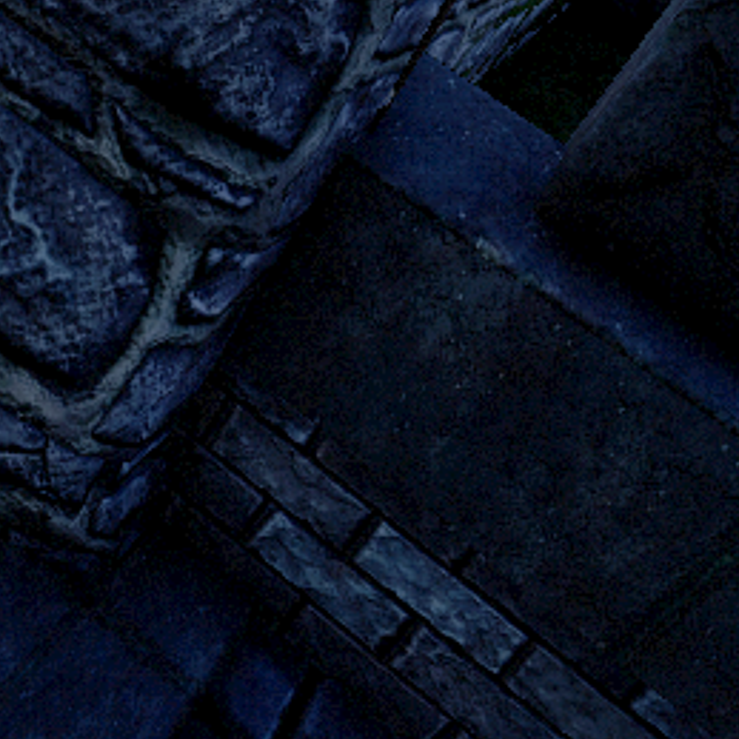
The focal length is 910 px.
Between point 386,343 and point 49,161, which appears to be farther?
point 386,343

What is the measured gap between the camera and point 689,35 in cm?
163

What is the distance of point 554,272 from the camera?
5.62 ft

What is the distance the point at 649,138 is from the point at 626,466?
0.60 m

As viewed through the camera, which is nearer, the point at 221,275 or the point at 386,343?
the point at 221,275

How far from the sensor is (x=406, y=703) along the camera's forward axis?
2.16m

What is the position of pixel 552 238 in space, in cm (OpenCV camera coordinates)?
(36, -28, 184)

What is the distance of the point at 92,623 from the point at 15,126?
3.28 feet

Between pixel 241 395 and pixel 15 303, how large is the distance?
0.52m

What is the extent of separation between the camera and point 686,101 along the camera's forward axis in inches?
66.0

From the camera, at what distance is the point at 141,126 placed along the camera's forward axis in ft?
4.57

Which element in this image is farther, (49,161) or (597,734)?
(597,734)

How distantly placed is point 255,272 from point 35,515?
68cm

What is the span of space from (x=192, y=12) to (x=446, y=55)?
225cm

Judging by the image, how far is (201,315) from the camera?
5.28 feet

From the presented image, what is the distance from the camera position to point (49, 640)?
1.85 meters

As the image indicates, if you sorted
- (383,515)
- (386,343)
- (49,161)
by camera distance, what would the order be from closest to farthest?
(49,161), (386,343), (383,515)

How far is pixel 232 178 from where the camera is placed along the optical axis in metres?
1.41

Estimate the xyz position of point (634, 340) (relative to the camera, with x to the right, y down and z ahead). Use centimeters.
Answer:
(46, -7, 167)

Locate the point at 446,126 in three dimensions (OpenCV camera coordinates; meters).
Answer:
(0.17, -0.56, 2.02)

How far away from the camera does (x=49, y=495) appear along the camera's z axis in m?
1.84

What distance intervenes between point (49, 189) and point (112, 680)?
0.95m

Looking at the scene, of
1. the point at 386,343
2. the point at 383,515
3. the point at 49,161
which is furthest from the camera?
the point at 383,515
